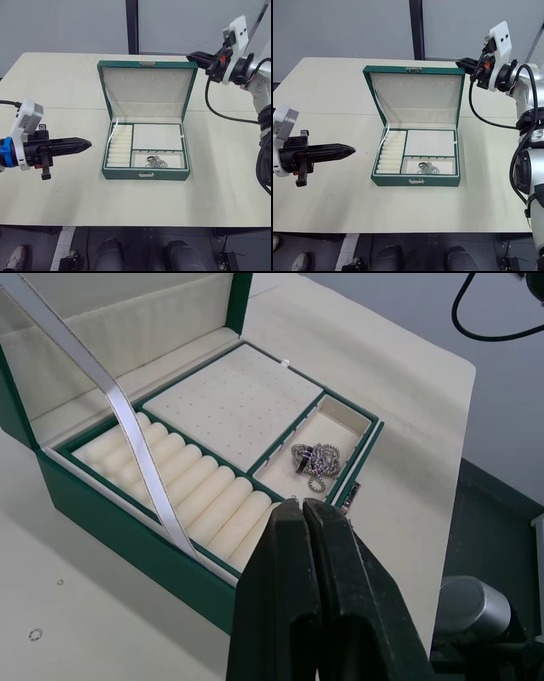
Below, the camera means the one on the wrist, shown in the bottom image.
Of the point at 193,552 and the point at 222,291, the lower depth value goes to the point at 193,552.
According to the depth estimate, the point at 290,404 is 30 centimeters from the camera.
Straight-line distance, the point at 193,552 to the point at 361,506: 19 centimeters.
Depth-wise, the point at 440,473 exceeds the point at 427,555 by 8 centimeters.
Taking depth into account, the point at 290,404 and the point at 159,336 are 12 centimeters apart.
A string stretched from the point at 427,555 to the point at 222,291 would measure 32 centimeters.
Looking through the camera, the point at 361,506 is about 32 centimeters away.
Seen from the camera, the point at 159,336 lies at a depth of 27 centimeters.
